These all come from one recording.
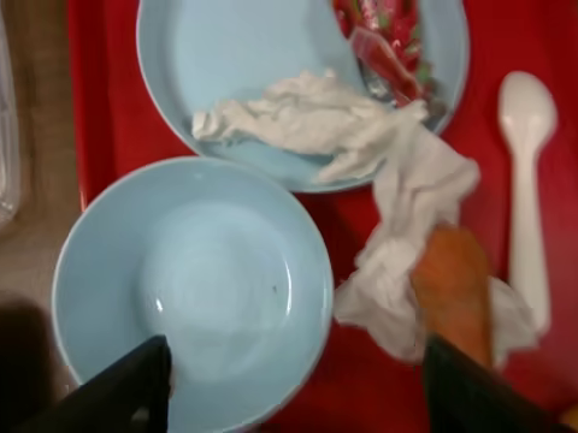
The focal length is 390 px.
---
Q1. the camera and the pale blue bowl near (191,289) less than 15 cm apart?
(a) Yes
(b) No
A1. b

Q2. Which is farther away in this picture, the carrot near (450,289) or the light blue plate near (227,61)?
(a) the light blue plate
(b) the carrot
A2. a

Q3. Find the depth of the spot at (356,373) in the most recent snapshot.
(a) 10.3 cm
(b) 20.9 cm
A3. b

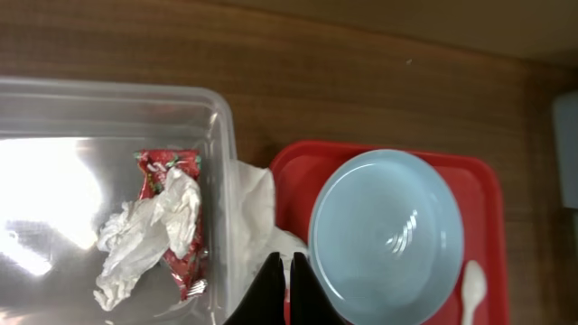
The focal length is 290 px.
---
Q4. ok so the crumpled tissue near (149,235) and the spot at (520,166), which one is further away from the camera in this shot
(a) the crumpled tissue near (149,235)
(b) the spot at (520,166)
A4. b

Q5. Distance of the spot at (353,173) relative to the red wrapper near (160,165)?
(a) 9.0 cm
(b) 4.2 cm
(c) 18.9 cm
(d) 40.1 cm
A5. c

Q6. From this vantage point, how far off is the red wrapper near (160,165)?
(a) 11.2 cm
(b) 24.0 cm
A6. b

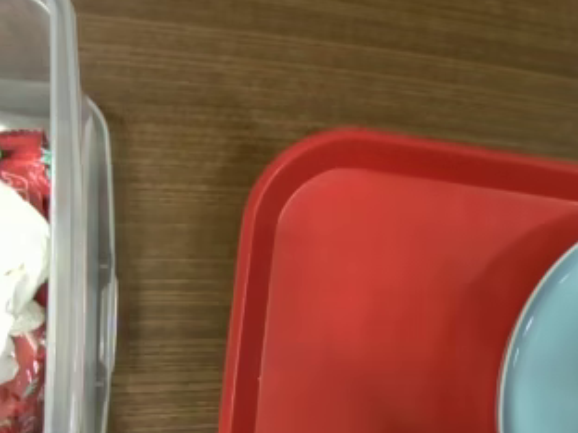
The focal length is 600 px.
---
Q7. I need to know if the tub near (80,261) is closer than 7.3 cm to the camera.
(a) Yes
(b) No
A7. b

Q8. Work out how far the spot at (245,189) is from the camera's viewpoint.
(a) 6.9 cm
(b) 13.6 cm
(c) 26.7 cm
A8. c

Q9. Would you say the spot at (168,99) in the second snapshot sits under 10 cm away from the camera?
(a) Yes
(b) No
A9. b

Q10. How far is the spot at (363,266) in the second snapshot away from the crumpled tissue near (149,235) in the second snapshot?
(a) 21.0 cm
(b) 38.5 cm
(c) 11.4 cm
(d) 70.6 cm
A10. a

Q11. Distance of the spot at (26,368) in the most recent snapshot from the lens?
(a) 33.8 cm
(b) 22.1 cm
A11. b

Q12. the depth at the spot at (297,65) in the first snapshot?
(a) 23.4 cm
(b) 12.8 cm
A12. a

